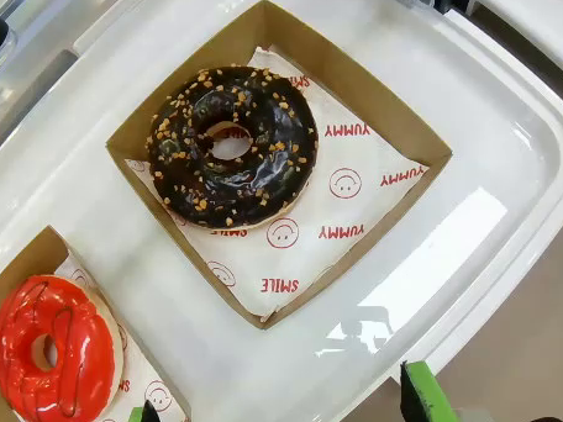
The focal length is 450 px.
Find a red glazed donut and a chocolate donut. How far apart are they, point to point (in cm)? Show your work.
Red glazed donut: pixel (64, 396), depth ≈ 22.9 cm
Chocolate donut: pixel (242, 190), depth ≈ 21.9 cm
Offset in the image plane ≈ 14.9 cm
Depth offset = 22.9 - 21.9 = 1.0 cm
Distance = √(offset in the image plane² + depth offset²) = √(14.9² + 1.0²) = 14.9 cm
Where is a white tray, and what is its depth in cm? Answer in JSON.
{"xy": [264, 393], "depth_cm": 23.1}
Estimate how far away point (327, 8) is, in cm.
25.3
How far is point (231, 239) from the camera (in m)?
0.244
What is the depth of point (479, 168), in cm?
21.8
